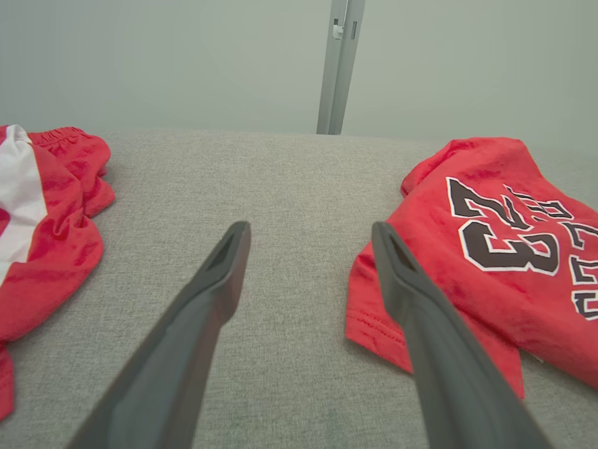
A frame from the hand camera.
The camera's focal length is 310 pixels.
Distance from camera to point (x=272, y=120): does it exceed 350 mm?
Yes.
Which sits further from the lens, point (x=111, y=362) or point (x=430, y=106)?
Point (x=430, y=106).
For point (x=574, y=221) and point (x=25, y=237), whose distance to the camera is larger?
Point (x=574, y=221).
